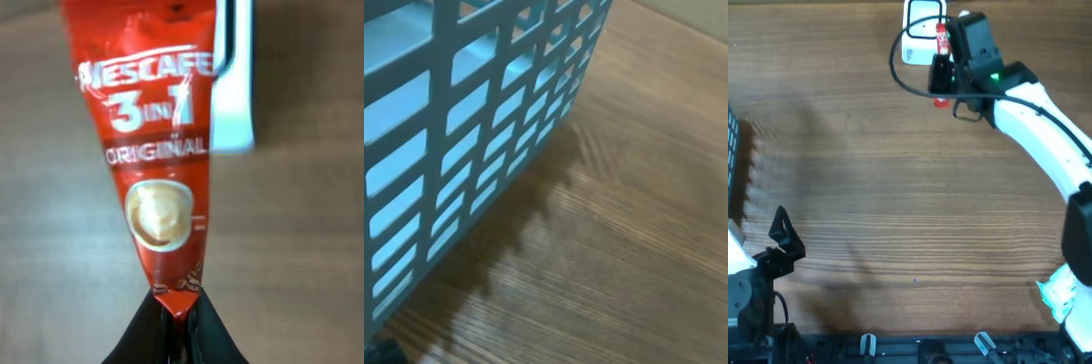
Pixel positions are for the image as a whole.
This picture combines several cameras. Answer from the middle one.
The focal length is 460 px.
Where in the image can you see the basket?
[404, 113]

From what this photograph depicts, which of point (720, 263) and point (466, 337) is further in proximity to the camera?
point (720, 263)

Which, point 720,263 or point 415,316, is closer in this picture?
point 415,316

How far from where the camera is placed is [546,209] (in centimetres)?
34.3

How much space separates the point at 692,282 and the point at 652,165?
0.388 ft

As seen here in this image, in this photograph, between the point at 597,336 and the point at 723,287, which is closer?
the point at 597,336

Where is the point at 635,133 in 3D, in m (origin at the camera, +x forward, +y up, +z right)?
(0.421, 0.045, 0.084)

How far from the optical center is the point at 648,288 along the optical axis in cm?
30.7

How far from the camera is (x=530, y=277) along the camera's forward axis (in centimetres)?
30.2

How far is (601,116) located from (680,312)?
0.20 metres

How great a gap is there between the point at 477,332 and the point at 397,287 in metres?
0.07

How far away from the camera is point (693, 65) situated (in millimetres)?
528

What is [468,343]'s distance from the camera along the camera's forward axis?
26.8 centimetres

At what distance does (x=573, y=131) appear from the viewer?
1.339ft

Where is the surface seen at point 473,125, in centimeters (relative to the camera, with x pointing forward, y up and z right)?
(19.2, 2.2, -2.7)

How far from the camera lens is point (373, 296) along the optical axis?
0.678ft

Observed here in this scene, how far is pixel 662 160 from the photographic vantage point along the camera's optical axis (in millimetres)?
402

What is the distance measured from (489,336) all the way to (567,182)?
0.14 meters
